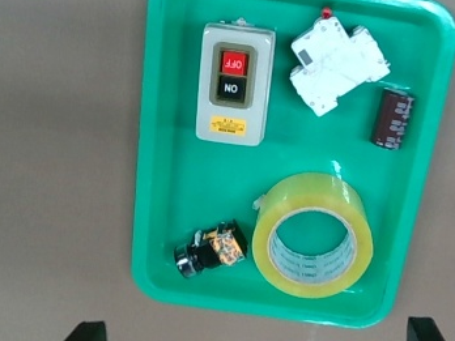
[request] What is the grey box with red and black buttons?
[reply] It is an on/off push-button switch.
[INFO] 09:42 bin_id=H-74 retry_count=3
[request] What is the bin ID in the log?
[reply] H-74
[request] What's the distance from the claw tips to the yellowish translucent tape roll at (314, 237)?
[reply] 35.9cm away.
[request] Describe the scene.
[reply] A green tray sits on a plain brownish-grey surface, seen from above. It holds a grey on/off switch box, a white device that looks like a circuit breaker, a dark cylinder, a roll of yellowish tape and a small black part with a metallic end. Two dark gripper tips show at the bottom edge of the photo.
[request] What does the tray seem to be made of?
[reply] It seems to be made of plastic.
